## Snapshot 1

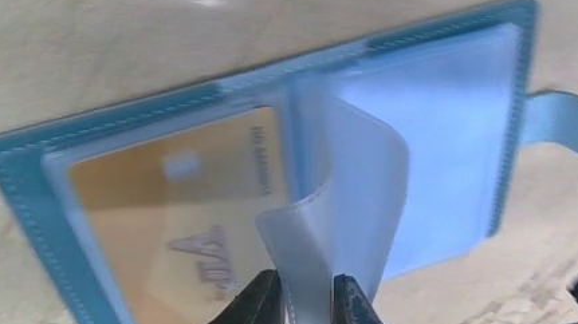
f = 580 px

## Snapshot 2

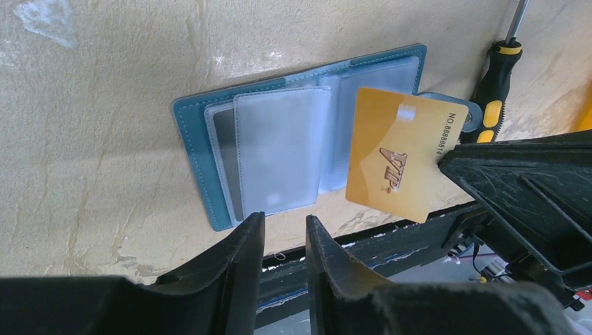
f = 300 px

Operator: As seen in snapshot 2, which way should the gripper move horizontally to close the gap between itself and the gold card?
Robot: Right.
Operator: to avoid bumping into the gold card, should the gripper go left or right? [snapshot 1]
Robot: Right.
